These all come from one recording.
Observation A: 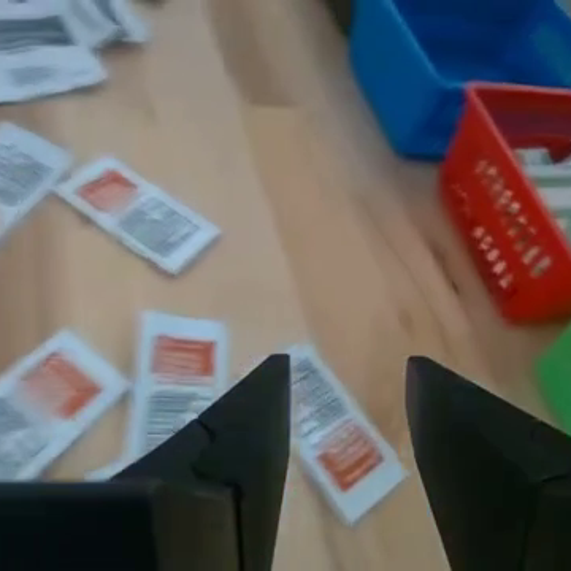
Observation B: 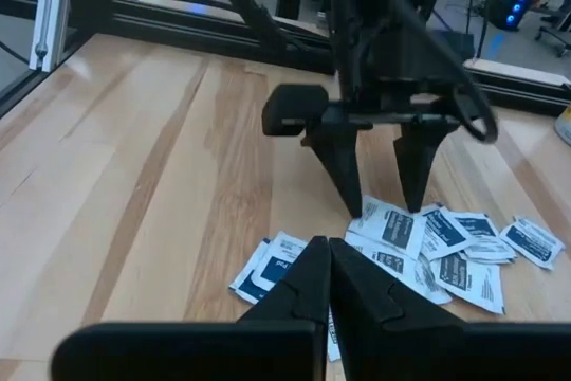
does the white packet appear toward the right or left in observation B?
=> right
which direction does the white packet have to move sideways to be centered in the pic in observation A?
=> right
